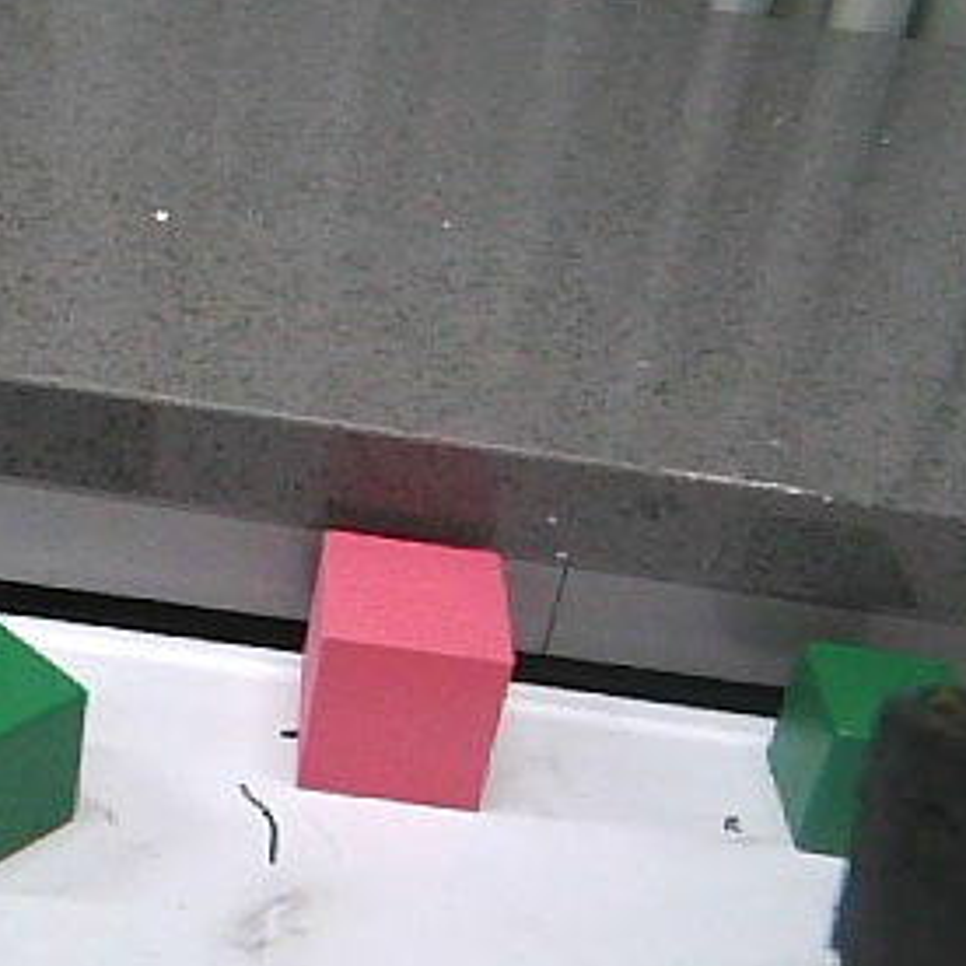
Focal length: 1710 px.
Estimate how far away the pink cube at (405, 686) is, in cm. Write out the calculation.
Real size: about 8.0 cm
Endpoints: (391, 795), (424, 545)
Apparent size = sqrt((424 - 391)^2 + (795 - 545)^2) = 252 px
Distance = focal length * real size / apparent size = 1710 * 8.0 / 252 = 54.3 cm
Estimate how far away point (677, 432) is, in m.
0.59
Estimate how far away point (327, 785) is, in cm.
54.5
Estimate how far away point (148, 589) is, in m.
0.60
